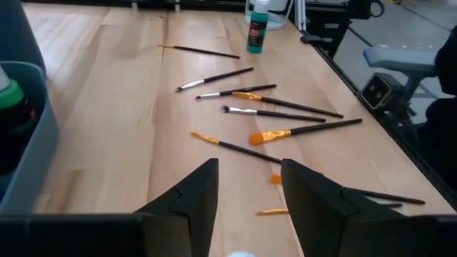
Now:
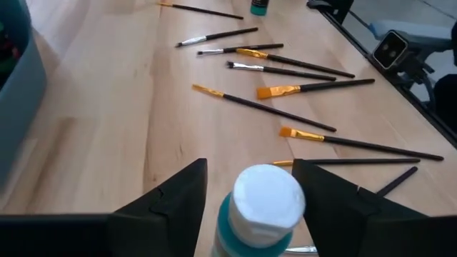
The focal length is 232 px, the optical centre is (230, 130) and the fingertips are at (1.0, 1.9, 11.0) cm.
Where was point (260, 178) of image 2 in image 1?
out of view
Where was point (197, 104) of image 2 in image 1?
[194, 153]
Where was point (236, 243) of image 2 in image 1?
out of view
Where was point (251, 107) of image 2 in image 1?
[245, 154]
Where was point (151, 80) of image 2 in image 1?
[153, 129]
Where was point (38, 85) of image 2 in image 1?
[52, 141]
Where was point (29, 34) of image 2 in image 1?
[46, 99]
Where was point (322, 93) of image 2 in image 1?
[312, 136]
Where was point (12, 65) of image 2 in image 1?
[30, 126]
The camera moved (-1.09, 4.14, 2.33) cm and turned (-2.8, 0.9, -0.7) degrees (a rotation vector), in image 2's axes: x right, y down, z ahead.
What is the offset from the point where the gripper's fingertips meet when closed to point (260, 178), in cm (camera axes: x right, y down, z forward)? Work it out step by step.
Same point in image 1: out of view, so can't triangulate
Estimated depth: about 8.7 cm
Right of the camera = (x - centre x) * depth / focal length = (260 - 230) * 8.7 / 232 = 1.1 cm
Down from the camera = (y - centre y) * depth / focal length = (178 - 130) * 8.7 / 232 = 1.8 cm
From the fingertips = (right, down, depth) - fingertips = (1.1, 1.8, 8.7) - (1.0, 1.9, 11.0) = (0.1, -0.1, -2.3) cm
Would the fingertips close on that exact spot? yes
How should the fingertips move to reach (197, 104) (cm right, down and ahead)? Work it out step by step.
Same point in image 1: (194, 153)
Lens distortion: small
With the camera's turn undone = (194, 153) rotated by (2.8, -0.9, 0.7) degrees = (190, 141)
Shift in y = 141 - 104 = 37 px
Pixels from centre = 141 - 130 = 11 px
Depth = (focal length * move down - pixels from centre * move ahead) / shift = (232 * 4.14 - 11 * 2.33) / 37 = (960.48 - 25.63) / 37 = 934.85 / 37 = 25.3 cm
Right of the camera = (x - centre x) * depth / focal length = (197 - 230) * 25.3 / 232 = -3.6 cm
Down from the camera = (y - centre y) * depth / focal length = (104 - 130) * 25.3 / 232 = -2.8 cm
From the fingertips = (right, down, depth) - fingertips = (-3.6, -2.8, 25.3) - (1.0, 1.9, 11.0) = (-4.6, -4.7, 14.3) cm
Would the fingertips close on that exact spot? no
